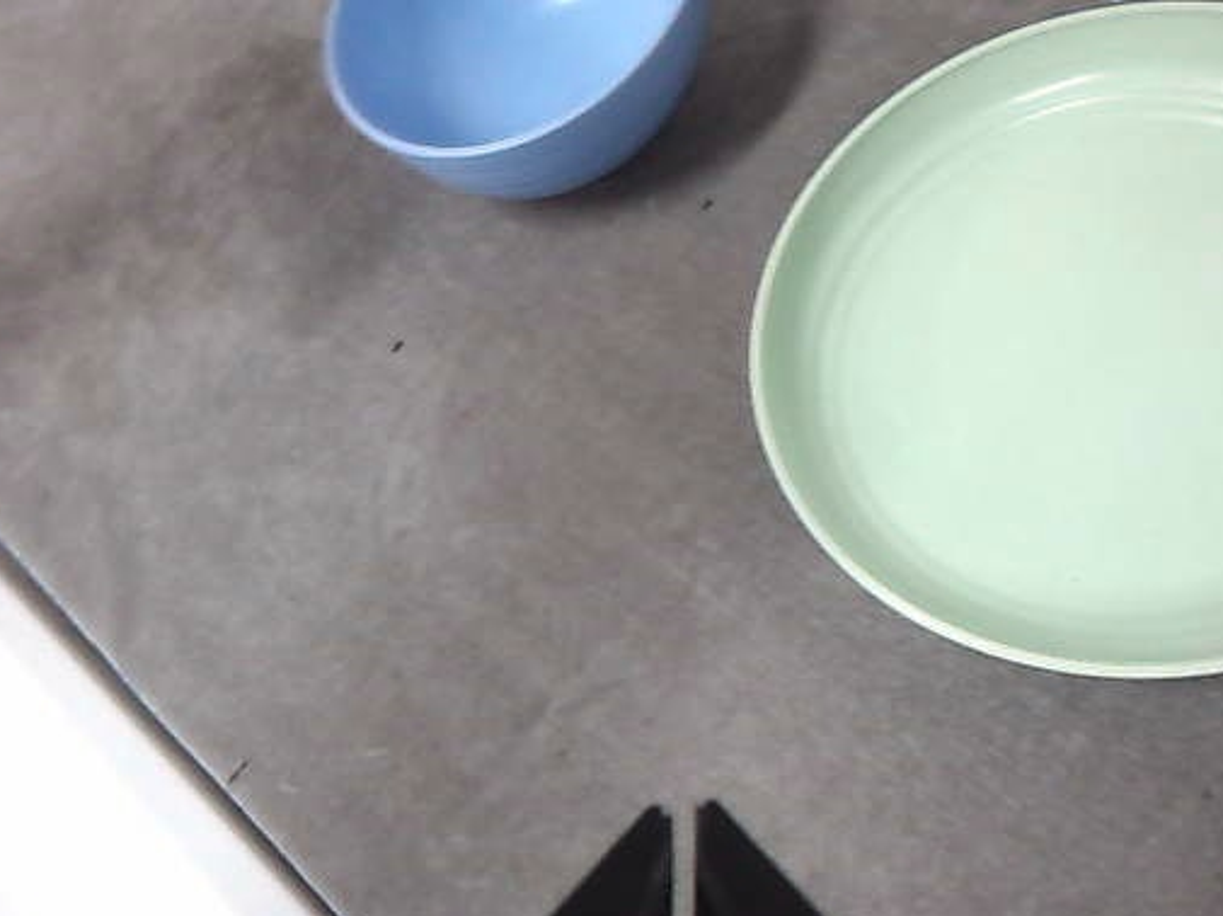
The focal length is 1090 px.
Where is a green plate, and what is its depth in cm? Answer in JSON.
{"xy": [1107, 330], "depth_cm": 31.5}
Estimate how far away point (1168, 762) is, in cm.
27.4
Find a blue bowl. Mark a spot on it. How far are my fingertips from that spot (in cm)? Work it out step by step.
Where the fingertips would meet: pixel (686, 840), depth ≈ 12.3 cm
Blue bowl: pixel (517, 86), depth ≈ 41.4 cm
Ahead = object depth − fingertip depth = 41.4 − 12.3 = 29.1 cm
Right of the fingertips ≈ -6.2 cm
Down from the fingertips ≈ -21.6 cm
Total distance = √(ahead² + right² + down²) = √(29.1² + (-6.2)² + (-21.6)²) = 36.8 cm
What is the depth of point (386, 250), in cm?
41.1
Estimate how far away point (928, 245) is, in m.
0.337
